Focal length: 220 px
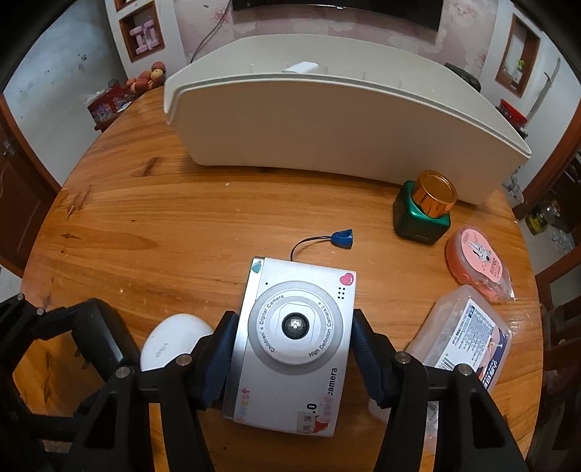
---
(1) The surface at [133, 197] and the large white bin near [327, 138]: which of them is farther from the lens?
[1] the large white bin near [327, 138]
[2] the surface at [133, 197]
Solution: 2
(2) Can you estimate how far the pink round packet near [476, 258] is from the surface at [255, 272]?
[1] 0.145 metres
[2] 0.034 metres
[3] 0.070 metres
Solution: 1
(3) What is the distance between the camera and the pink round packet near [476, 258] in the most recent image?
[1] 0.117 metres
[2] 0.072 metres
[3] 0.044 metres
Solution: 1
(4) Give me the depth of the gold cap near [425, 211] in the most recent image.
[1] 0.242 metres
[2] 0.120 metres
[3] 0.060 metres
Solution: 2
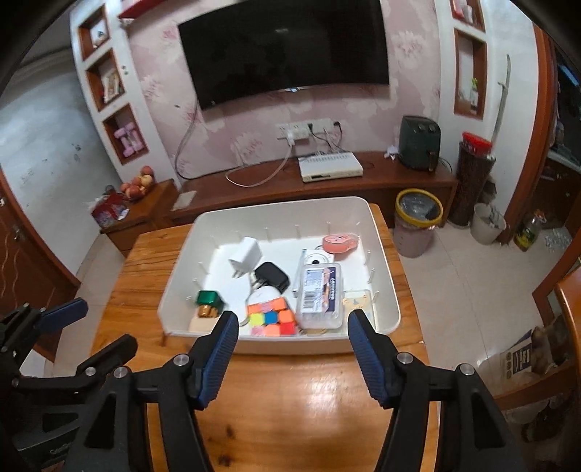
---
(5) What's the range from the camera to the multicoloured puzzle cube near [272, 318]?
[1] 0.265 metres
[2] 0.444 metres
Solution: 1
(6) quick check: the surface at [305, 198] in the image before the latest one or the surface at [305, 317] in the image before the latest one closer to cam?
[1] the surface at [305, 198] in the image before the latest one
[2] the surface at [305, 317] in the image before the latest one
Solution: 2
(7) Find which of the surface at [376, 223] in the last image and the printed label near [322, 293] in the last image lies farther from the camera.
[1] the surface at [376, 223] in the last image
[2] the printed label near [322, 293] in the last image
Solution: 1
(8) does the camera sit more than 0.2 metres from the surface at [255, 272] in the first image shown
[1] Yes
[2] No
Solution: 2
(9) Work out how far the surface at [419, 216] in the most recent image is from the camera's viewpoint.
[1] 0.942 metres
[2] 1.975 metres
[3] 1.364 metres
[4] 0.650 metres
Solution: 1
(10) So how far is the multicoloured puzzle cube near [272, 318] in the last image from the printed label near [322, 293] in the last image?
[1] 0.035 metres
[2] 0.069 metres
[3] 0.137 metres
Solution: 2
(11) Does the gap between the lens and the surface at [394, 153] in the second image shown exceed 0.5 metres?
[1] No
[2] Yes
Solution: 2
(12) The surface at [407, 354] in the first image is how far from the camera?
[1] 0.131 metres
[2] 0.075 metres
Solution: 2
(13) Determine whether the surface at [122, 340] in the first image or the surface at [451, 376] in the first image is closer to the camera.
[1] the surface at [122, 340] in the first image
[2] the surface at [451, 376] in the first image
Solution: 2
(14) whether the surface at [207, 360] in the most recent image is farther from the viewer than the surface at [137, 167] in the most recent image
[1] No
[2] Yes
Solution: 1
